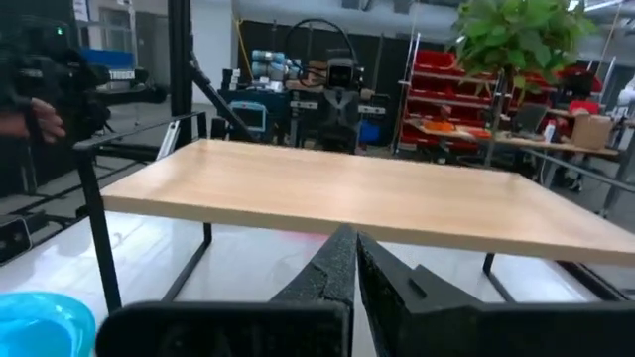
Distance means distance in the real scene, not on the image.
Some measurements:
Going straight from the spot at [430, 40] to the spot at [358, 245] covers 417 cm.
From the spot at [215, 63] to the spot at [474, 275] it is 372 cm.
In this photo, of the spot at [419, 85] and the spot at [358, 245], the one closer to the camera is the spot at [358, 245].
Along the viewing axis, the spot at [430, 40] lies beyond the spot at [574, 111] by 63 cm.
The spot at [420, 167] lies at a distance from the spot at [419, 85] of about 391 cm.
